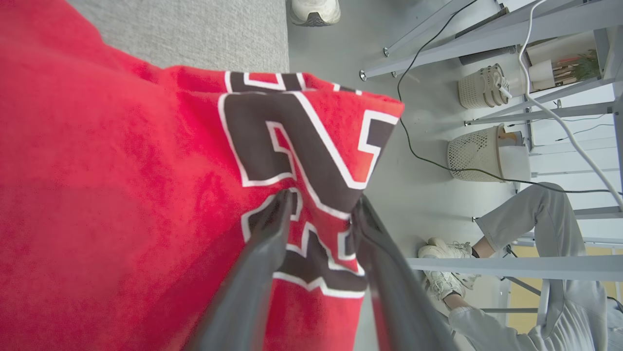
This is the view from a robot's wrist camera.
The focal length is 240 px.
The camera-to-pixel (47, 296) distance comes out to three inches.
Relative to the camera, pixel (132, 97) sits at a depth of four inches.
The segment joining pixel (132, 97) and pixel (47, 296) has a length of three inches.
